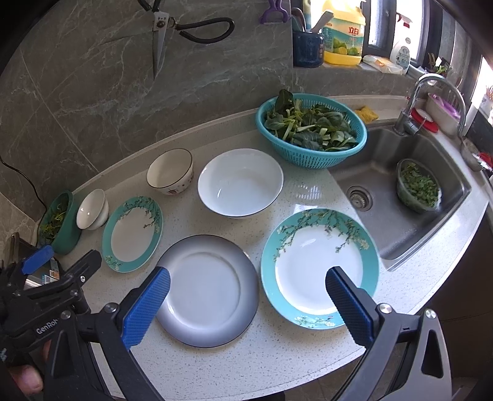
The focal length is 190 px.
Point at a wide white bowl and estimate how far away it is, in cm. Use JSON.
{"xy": [240, 182], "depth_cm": 40.4}
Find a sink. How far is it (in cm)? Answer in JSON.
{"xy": [382, 218], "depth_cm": 55.2}
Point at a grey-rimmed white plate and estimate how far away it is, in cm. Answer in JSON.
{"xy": [206, 290], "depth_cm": 31.3}
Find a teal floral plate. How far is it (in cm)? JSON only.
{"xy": [132, 234], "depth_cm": 38.4}
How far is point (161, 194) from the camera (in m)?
0.430
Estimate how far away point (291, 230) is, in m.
0.328
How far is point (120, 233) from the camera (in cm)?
38.8
